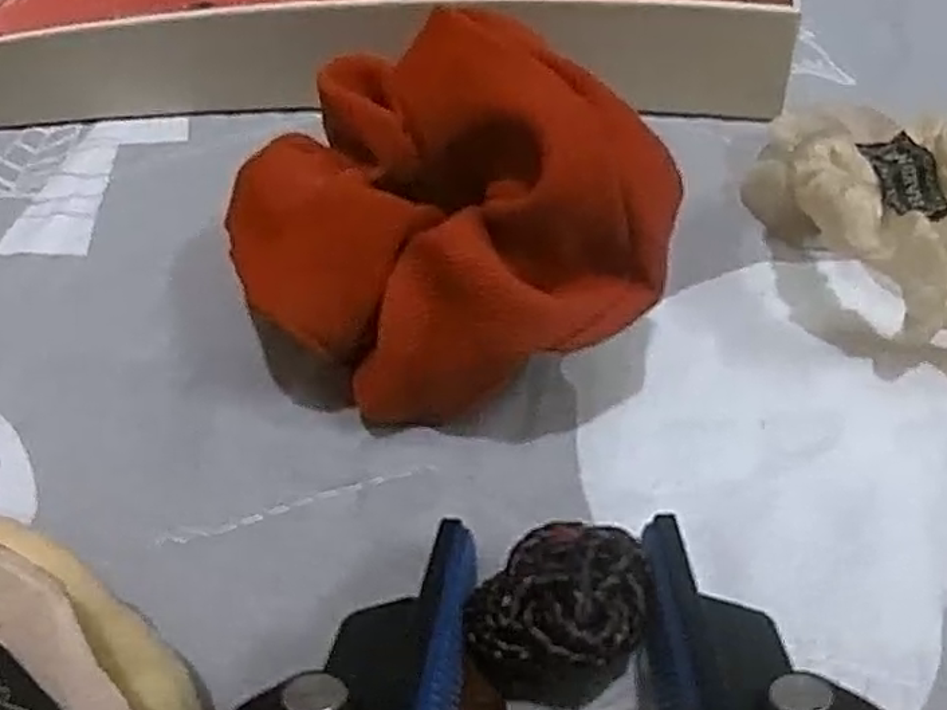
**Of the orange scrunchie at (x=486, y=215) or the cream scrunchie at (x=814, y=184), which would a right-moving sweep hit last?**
the cream scrunchie

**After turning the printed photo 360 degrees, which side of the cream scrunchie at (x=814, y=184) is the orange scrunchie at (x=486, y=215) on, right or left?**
left

